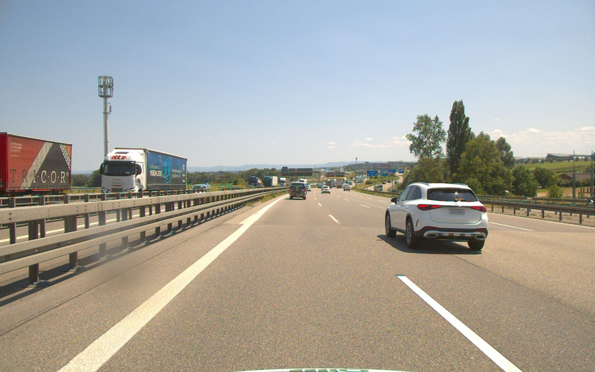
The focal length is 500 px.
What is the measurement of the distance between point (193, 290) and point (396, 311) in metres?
2.95

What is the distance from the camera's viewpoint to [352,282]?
26.2 feet

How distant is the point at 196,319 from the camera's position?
18.6ft

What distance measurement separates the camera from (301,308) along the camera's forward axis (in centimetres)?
622

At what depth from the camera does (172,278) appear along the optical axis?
8166 millimetres

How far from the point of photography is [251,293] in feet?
23.3

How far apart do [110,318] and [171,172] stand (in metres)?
42.7

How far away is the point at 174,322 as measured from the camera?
18.7 feet

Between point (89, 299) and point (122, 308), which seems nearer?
point (122, 308)

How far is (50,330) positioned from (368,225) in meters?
15.6

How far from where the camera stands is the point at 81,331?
519cm

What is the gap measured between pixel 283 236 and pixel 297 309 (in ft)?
28.9

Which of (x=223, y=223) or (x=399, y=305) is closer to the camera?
(x=399, y=305)

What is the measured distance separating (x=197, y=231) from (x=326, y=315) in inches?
427

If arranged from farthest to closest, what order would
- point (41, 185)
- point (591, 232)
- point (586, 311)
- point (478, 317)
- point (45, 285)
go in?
point (41, 185)
point (591, 232)
point (45, 285)
point (586, 311)
point (478, 317)

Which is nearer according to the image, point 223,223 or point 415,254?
point 415,254

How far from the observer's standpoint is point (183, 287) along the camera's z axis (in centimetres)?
743

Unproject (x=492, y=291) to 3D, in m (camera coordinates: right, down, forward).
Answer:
(2.82, 1.53, 7.39)

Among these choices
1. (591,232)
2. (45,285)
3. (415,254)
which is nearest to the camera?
(45,285)

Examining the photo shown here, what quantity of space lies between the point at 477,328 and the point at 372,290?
212 centimetres

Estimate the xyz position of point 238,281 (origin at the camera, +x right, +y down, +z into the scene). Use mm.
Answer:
(-1007, 1483, 7871)

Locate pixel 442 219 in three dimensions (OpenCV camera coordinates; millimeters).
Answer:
(3032, 751, 10801)

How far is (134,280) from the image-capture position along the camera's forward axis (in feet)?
25.9
